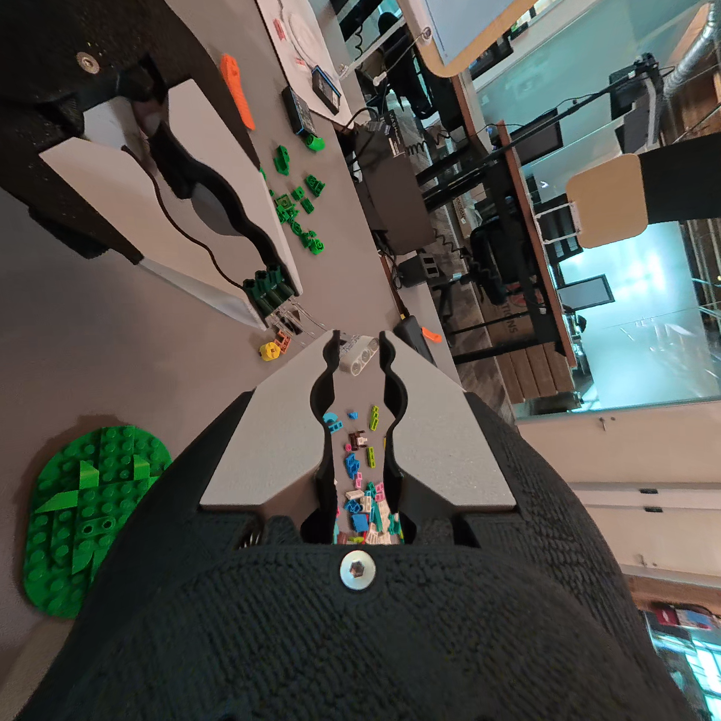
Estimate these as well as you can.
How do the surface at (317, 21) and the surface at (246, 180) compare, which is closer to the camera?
surface at (246, 180)
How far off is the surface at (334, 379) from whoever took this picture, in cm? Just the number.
35.8
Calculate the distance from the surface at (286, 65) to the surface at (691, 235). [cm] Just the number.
396.5
